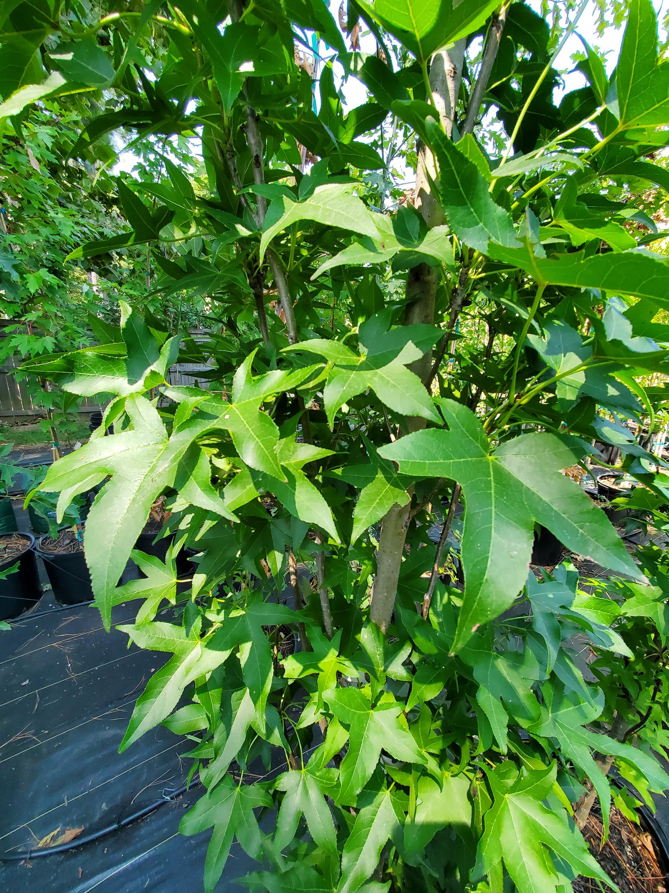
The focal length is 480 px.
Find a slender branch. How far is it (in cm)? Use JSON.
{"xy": [440, 550], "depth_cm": 56.3}
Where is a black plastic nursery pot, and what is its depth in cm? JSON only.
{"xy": [66, 568], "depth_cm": 184.3}
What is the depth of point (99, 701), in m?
1.381
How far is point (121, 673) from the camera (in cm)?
148.0
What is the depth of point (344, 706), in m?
0.499
